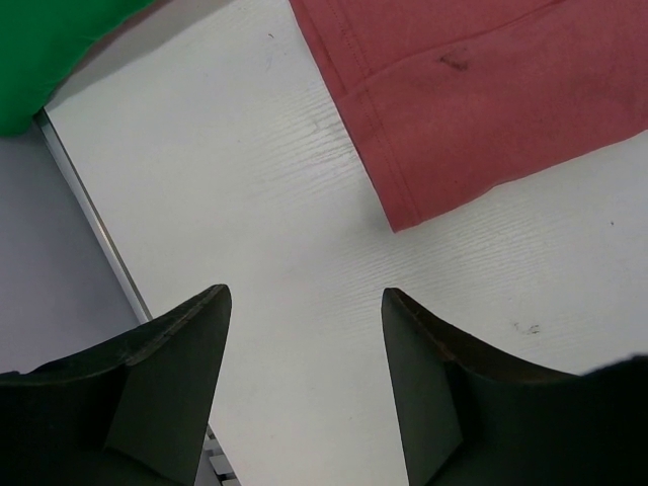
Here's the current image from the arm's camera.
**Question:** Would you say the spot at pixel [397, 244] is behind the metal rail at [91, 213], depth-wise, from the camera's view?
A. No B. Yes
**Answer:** A. No

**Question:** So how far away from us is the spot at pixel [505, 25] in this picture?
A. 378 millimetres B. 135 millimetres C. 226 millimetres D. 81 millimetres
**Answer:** C. 226 millimetres

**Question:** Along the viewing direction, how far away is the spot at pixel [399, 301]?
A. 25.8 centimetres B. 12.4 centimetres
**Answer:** B. 12.4 centimetres

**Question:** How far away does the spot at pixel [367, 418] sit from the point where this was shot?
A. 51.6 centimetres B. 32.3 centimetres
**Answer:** B. 32.3 centimetres

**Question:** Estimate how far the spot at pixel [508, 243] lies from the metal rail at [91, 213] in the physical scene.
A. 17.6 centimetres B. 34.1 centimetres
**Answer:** B. 34.1 centimetres

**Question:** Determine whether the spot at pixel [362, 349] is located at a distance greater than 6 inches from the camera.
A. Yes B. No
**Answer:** A. Yes

